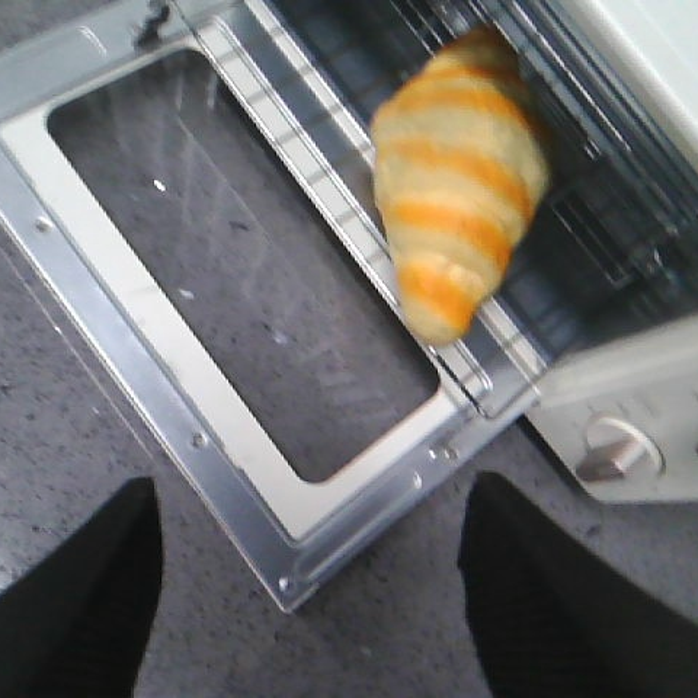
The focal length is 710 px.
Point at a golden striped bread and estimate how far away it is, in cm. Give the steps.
Location: (460, 160)
Edge pixels: (432, 58), (491, 292)
Span in the image = sqrt((491 - 432)^2 + (292 - 58)^2) = 241 px
True span ≈ 10.6 cm
Distance = focal length * true span / span in the image = 710 * 10.6 / 241 = 31.2 cm
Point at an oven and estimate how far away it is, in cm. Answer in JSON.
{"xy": [172, 153], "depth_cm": 38.0}
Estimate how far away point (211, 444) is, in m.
0.31
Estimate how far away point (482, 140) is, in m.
0.29
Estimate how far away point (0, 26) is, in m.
0.37
